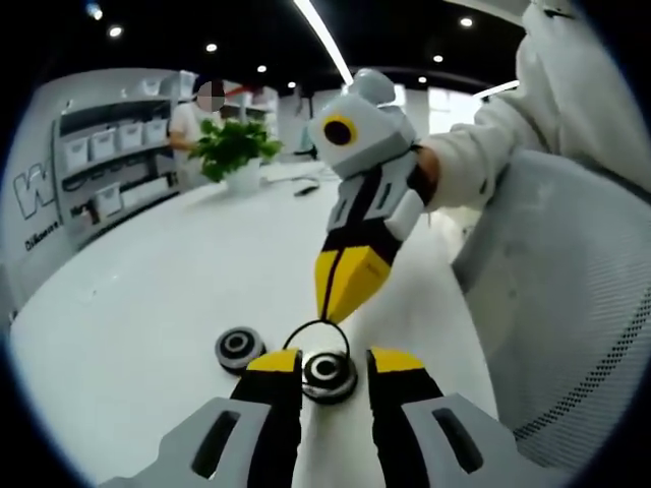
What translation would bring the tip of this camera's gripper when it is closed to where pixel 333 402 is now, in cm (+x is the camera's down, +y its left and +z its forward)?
(4.6, 0.2, 0.4)

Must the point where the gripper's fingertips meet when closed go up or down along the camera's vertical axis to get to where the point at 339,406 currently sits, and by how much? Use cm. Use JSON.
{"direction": "down", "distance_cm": 5.1}

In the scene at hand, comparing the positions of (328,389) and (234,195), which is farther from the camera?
(234,195)

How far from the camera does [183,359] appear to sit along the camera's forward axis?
0.146 metres

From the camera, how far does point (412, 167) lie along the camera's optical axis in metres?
0.138

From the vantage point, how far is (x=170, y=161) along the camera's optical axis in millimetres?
2131

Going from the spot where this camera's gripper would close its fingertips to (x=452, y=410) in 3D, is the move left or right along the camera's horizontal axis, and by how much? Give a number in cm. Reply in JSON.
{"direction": "right", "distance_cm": 3.5}

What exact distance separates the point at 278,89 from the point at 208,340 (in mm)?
5859

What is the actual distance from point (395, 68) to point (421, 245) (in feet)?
16.314

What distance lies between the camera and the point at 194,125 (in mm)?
1046

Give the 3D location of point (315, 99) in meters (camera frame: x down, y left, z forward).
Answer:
(-3.803, 0.396, 4.546)

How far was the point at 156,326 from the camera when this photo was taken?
0.175 meters

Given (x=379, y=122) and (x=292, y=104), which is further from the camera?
(x=292, y=104)

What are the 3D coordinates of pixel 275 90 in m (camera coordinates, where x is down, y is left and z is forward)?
(-3.617, 1.291, 3.878)

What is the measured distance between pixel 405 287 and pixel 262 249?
221 millimetres

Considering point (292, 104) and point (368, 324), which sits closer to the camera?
point (368, 324)

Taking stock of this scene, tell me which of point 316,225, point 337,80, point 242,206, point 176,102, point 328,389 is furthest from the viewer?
point 337,80

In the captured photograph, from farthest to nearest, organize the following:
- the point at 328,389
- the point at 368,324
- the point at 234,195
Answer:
1. the point at 234,195
2. the point at 368,324
3. the point at 328,389

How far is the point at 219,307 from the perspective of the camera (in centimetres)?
21.3

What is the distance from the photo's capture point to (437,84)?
366.6 cm

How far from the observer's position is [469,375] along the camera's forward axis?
0.410ft

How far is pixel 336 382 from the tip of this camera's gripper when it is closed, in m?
0.029

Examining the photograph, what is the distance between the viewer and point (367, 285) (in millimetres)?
127

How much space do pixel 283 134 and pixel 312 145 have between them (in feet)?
11.343

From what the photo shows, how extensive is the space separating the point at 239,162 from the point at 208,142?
14.6 centimetres

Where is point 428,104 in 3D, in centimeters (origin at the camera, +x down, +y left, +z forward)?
(-353.0, -237.9, 402.9)

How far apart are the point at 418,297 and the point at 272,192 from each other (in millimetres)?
624
